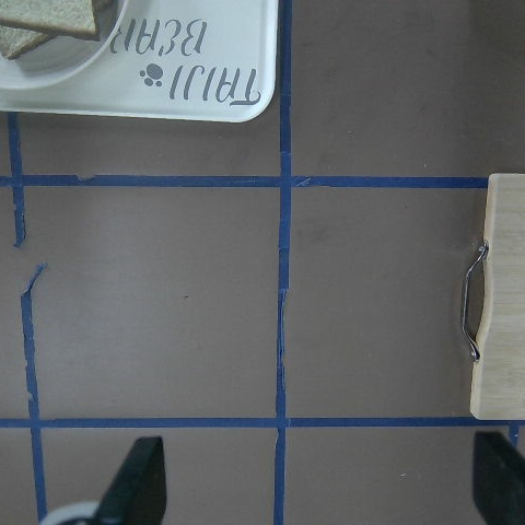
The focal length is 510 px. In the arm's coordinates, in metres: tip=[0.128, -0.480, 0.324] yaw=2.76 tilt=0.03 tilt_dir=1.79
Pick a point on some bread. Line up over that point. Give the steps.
Bread: at (55, 16)
Where the gripper would land: (286, 284)
Error right in the image ~ -0.181 m
Error up in the image ~ 0.228 m
Image right, in the arm's axes = (cos(yaw), sin(yaw)) = (cos(2.76), sin(2.76)) = (-0.928, 0.372)
Image up, in the arm's axes = (-sin(yaw), cos(yaw)) = (-0.372, -0.928)
Move = error right * image right + error up * image up = -0.181 * (-0.928, 0.372) + 0.228 * (-0.372, -0.928) = (0.083, -0.279) m
New position = tip + move = (0.128, -0.480) + (0.083, -0.279) = (0.211, -0.759) m
Length of the move = sqrt(0.083**2 + (-0.279)**2) = 0.291 m
Lined up before moving (within 0.02 m)? 0.291 >= 0.02, so no
